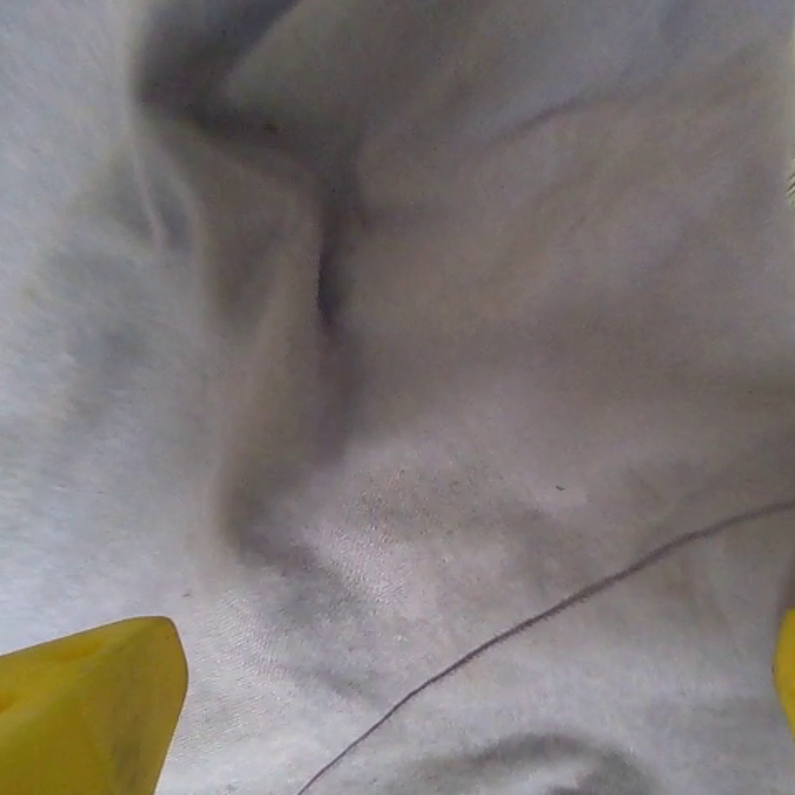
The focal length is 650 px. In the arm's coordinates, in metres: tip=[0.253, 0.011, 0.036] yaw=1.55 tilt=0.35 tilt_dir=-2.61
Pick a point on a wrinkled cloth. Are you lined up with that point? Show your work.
Wrinkled cloth: pixel (388, 348)
Where the gripper would land: (502, 578)
Offset right in the picture ≈ -0.020 m
Offset up in the picture ≈ 0.042 m
Picture right, in the arm's axes = (cos(yaw), sin(yaw)) = (cos(1.55), sin(1.55)) = (0.021, 1.000)
Picture up, in the arm's axes = (-sin(yaw), cos(yaw)) = (-1.000, 0.021)
Move = offset right × picture right + offset up × picture up = -0.020 × (0.021, 1.000) + 0.042 × (-1.000, 0.021) = (-0.042, -0.019) m
Goal = tip + move = (0.253, 0.011) + (-0.042, -0.019) = (0.211, -0.008) m
Length of the move = √((-0.042)² + (-0.019)²) = 0.046 m
Lined up (within 0.02 m)? 0.046 ≥ 0.02, so no
